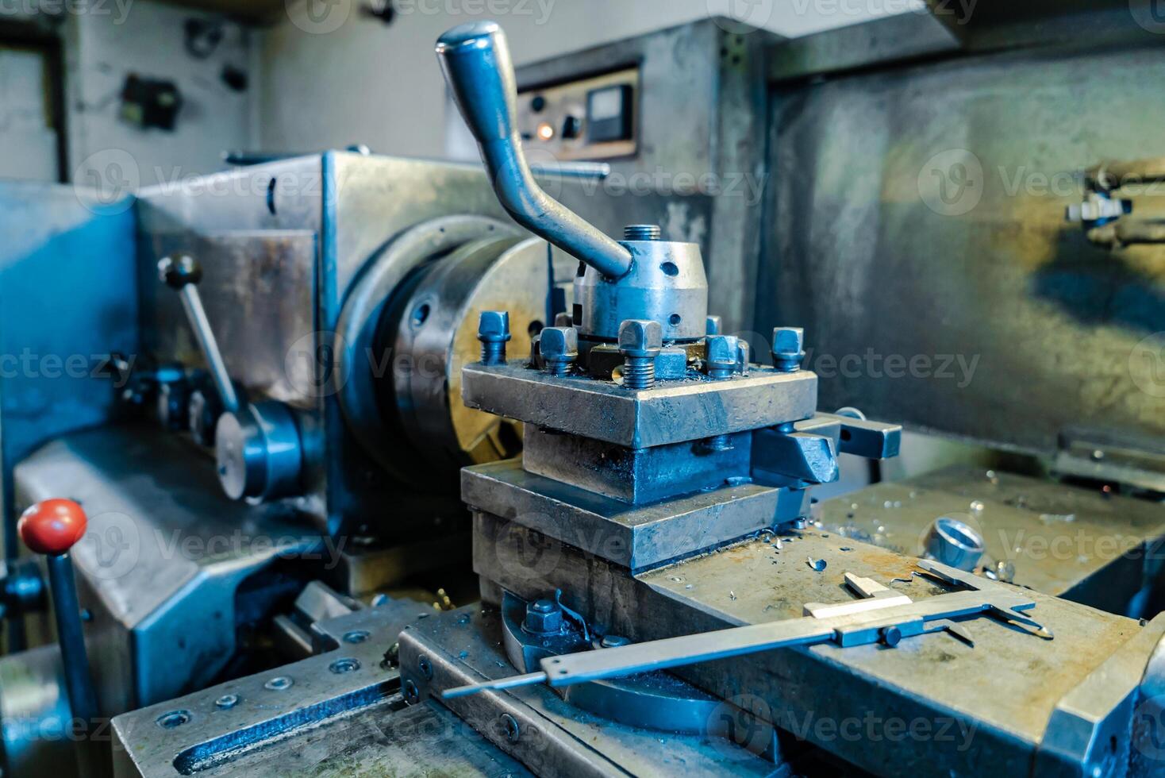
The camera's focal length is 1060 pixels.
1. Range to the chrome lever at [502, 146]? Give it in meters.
Maybe 0.532 m.
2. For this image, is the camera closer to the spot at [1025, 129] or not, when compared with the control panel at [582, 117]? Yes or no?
Yes.
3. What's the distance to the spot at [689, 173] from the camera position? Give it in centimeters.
Roughly 126.3 cm.
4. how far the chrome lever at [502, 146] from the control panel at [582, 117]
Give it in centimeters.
Around 90.0 cm.
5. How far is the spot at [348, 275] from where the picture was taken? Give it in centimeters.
About 92.5 cm from the camera.
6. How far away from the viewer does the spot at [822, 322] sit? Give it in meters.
The camera is 1.290 m from the spot at [822, 322].
